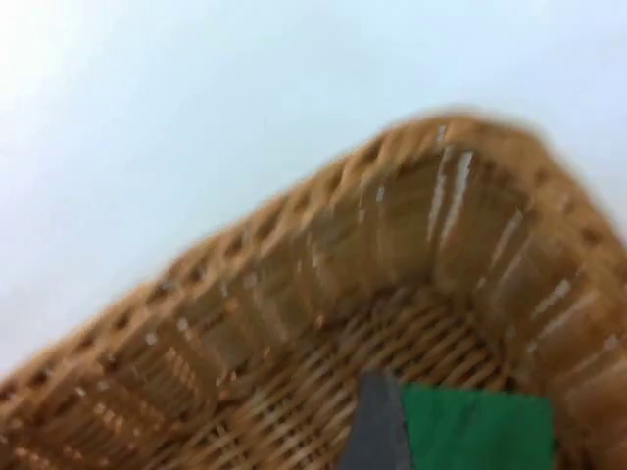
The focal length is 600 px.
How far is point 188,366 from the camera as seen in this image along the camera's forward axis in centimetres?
19.9

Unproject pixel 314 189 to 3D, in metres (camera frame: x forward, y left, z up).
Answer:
(0.184, -0.001, 0.019)

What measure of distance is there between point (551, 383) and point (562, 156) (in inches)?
3.95

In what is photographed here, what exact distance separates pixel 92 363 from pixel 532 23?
0.769ft

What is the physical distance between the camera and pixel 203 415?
0.711ft

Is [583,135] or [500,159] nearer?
[500,159]

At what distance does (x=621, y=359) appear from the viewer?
0.180 m

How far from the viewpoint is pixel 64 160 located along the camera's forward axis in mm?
267

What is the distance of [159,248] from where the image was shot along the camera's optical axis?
253mm

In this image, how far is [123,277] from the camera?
0.820 ft

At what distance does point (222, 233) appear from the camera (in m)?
0.183

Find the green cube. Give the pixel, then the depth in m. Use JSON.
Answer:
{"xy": [480, 429], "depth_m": 0.165}

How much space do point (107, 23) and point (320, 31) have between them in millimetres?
102

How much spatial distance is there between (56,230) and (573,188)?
0.203 meters

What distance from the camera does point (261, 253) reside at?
179 mm

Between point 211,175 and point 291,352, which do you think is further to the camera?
point 211,175

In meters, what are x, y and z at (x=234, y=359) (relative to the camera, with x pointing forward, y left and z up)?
(0.209, 0.027, -0.038)
